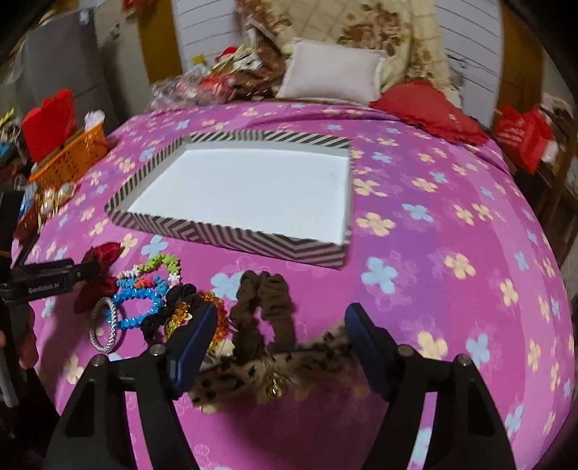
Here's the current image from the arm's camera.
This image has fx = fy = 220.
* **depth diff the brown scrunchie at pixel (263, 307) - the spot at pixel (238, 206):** -9.6 cm
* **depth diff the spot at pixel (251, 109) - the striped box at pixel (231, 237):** 31.9 cm
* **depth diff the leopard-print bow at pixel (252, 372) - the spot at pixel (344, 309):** -4.5 cm
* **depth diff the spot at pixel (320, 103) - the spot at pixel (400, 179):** 40.7 cm
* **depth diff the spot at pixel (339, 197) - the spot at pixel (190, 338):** 18.1 cm
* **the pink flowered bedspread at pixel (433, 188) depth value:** 27.3 cm
